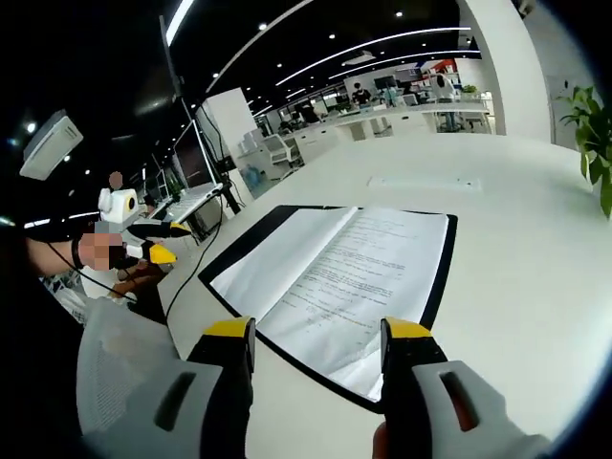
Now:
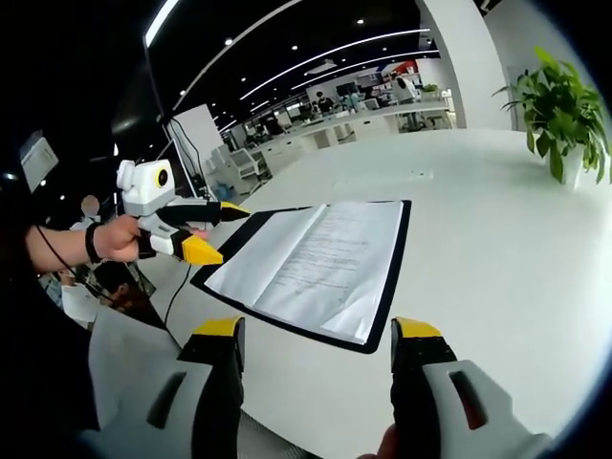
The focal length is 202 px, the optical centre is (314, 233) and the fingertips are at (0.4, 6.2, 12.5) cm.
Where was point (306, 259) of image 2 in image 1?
[326, 278]
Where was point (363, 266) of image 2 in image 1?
[395, 299]
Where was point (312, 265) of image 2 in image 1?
[332, 287]
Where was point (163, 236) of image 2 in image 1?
[135, 245]
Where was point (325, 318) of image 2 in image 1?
[336, 366]
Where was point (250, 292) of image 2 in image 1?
[255, 306]
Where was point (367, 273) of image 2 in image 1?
[398, 308]
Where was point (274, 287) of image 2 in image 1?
[283, 308]
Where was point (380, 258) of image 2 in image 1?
[416, 290]
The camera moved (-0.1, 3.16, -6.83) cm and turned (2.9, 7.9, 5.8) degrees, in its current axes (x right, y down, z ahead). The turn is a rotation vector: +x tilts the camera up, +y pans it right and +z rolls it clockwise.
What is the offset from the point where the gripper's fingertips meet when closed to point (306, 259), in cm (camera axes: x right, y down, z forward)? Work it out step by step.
Same point in image 1: (326, 278)
Lens distortion: small
Corrected for the turn = (326, 278) rotated by (-2.9, -7.9, -5.8) degrees = (303, 289)
Parallax in y = 289 - 259 = 30 px
Pixels from centre = 289 - 233 = 56 px
Depth = (focal length * move down - pixels from centre * move ahead) / parallax = (202 * 3.16 - 56 * (-6.83)) / 30 = (638.32 - (-382.48)) / 30 = 1020.8 / 30 = 34.0 cm
Right of the camera = (x - centre x) * depth / focal length = (306 - 314) * 34.0 / 202 = -1.3 cm
Down from the camera = (y - centre y) * depth / focal length = (259 - 233) * 34.0 / 202 = 4.4 cm
Offset = (right, down, depth) - fingertips = (-1.3, 4.4, 34.0) - (0.4, 6.2, 12.5) = (-1.7, -1.8, 21.5) cm
Would closing now pinch that exact spot? no
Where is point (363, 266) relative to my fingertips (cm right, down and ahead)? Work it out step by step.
Same point in image 1: (395, 299)
Lens distortion: too large to triangulate
Estimated depth: about 28.6 cm
Right of the camera: about 7.3 cm
Down from the camera: about 4.7 cm
Offset = (right, down, depth) - fingertips = (7.3, 4.7, 28.6) - (0.4, 6.2, 12.5) = (6.9, -1.5, 16.1) cm
Would closing now pinch that exact spot? no
